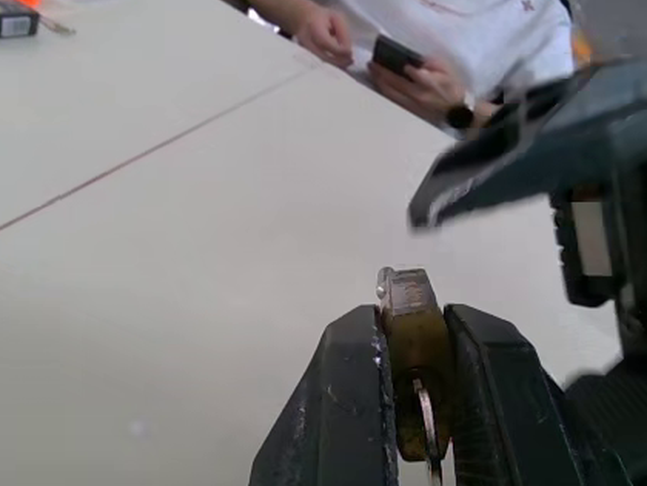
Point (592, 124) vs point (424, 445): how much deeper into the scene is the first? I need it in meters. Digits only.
0.03

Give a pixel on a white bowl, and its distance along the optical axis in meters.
White bowl not found

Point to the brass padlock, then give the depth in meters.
(413, 346), 0.09 m

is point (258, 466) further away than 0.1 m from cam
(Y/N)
N

